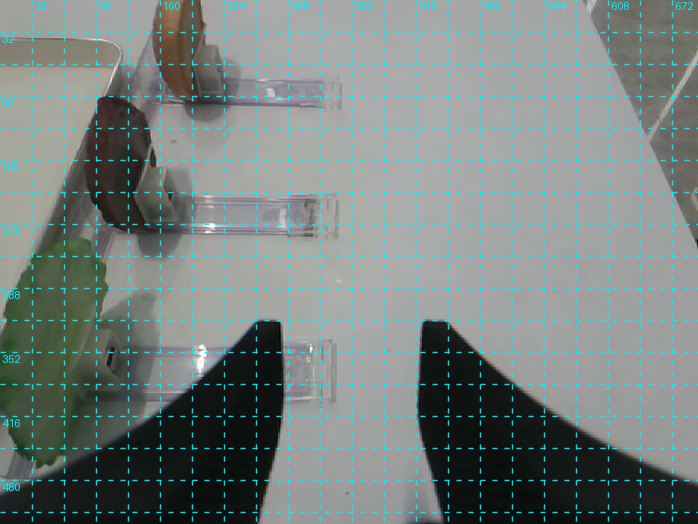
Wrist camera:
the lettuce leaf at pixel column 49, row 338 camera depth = 26.5 centimetres
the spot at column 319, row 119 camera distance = 47.8 centimetres
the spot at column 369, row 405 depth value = 32.1 centimetres
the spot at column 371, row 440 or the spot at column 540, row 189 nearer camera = the spot at column 371, row 440
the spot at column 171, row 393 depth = 32.0 centimetres
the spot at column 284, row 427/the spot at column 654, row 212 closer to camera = the spot at column 284, row 427
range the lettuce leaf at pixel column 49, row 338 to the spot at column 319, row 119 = 29.1 centimetres
